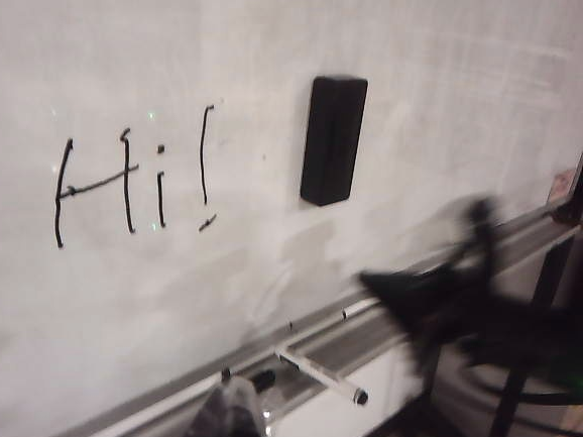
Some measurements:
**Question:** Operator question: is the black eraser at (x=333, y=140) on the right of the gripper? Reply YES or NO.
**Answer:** YES

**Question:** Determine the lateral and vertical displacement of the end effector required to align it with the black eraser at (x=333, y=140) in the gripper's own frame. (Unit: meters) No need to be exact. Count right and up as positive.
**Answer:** 0.07, -0.06

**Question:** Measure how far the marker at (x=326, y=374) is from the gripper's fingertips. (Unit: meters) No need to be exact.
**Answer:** 0.43

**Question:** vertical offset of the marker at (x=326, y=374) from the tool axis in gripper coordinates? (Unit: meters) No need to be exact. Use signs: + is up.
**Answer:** -0.31

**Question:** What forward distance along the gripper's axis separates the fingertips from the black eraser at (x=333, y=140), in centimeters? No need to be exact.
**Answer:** 35

